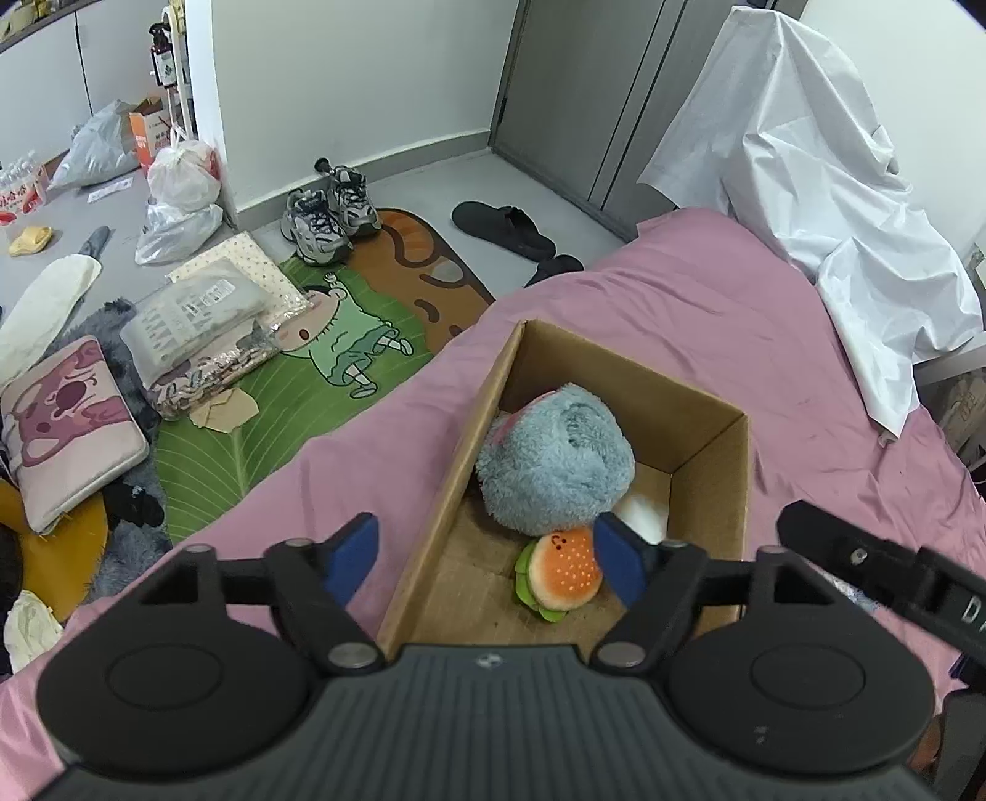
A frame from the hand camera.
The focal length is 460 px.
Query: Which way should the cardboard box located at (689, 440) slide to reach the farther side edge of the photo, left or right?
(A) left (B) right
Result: A
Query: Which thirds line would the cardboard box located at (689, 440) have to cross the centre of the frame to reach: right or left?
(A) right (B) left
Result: B
